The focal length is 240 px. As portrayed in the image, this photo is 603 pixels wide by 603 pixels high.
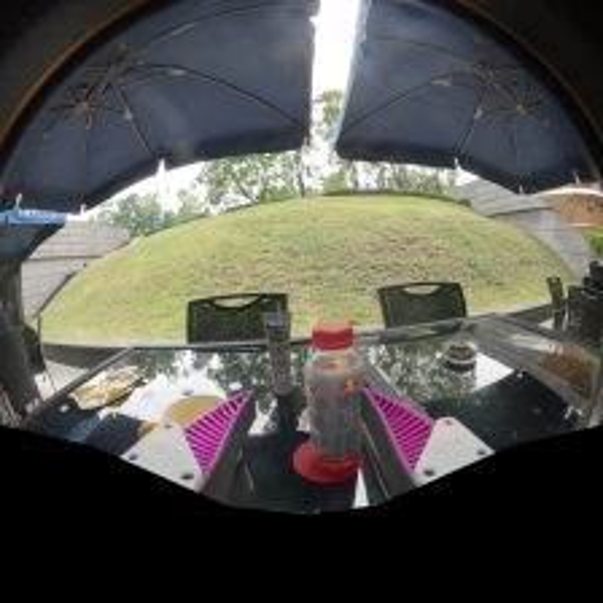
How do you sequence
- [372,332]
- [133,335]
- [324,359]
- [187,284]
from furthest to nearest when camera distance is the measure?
[187,284] → [133,335] → [372,332] → [324,359]

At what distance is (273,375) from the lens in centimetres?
42.9

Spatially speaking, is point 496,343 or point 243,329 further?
point 243,329

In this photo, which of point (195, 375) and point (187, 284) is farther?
point (187, 284)

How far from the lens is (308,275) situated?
136.38 inches

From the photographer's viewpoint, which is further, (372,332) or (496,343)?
(372,332)

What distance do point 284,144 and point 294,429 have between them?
71.13 inches

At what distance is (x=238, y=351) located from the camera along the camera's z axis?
69.7cm

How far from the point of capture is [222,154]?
148.7cm

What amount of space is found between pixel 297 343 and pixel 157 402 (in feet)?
1.54

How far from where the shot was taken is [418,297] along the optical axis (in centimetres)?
95.2

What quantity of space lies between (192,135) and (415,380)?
2.04 metres

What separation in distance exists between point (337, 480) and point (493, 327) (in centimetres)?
80.7

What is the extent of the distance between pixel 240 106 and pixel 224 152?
0.42 m

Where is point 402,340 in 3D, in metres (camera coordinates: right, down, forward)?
(0.312, 0.123, 0.680)

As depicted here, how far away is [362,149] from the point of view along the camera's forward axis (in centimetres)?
159.2

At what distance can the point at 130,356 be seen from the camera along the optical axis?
25.15 inches

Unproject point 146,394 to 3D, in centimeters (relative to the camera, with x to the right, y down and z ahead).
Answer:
(-34.8, 20.9, 41.0)

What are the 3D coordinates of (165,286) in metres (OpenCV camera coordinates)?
(-2.310, -0.244, 3.513)

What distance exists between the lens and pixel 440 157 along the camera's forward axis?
1572mm

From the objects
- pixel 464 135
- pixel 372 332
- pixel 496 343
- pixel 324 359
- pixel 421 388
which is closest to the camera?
pixel 324 359

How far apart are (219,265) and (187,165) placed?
239.0cm

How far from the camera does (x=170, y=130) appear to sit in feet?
3.98
